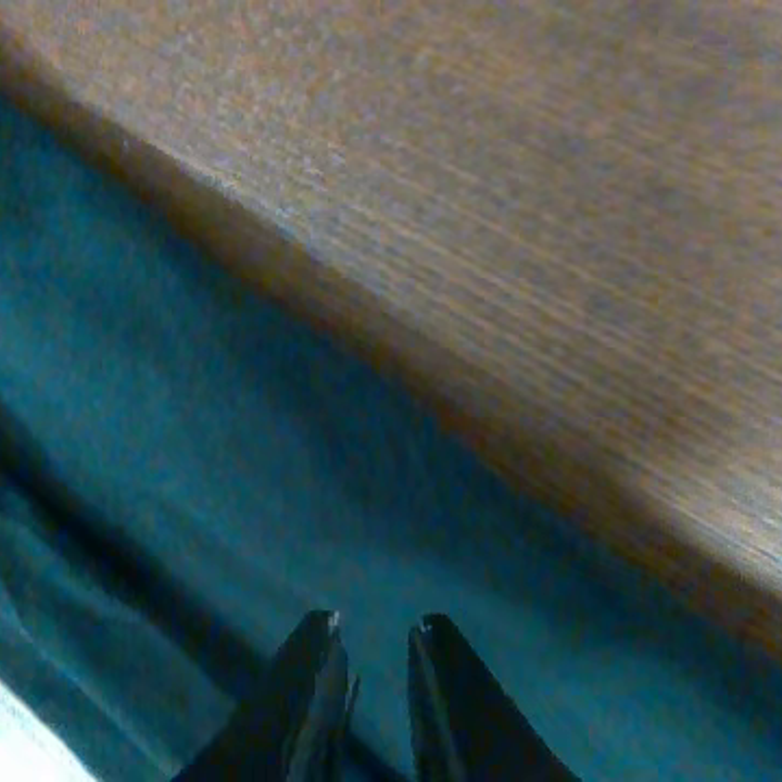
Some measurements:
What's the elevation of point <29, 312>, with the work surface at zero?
Around 0.7 inches.

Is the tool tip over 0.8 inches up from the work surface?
Yep.

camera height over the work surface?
Around 5.0 inches.

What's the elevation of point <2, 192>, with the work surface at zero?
Around 0.7 inches.

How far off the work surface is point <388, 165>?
Around 0.0 inches.

